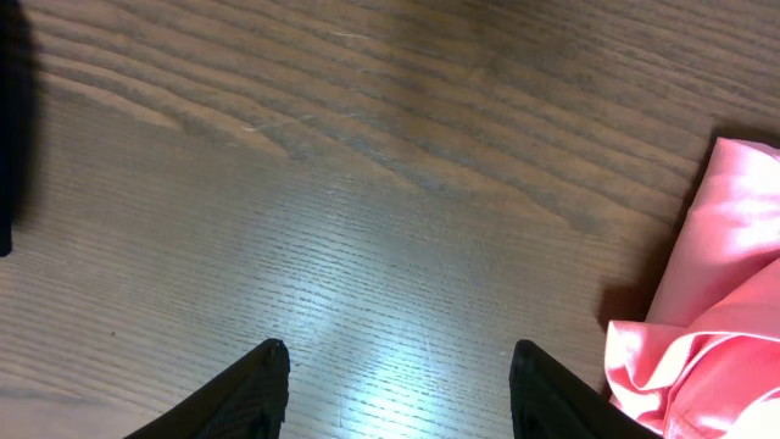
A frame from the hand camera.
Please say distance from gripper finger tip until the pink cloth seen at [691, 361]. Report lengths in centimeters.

roughly 17.1 cm

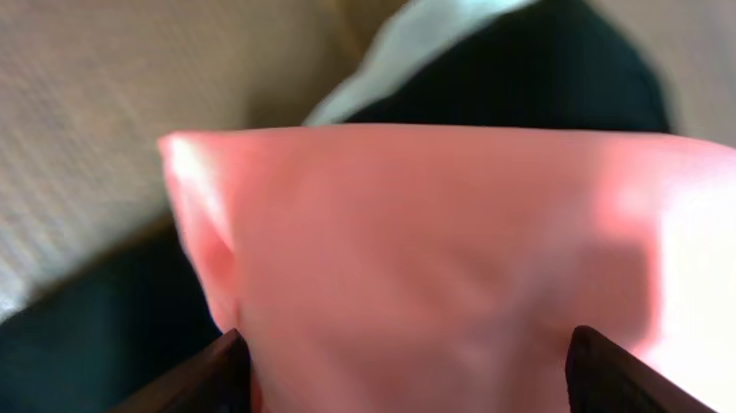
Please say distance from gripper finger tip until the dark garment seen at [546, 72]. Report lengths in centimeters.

roughly 10.1 cm

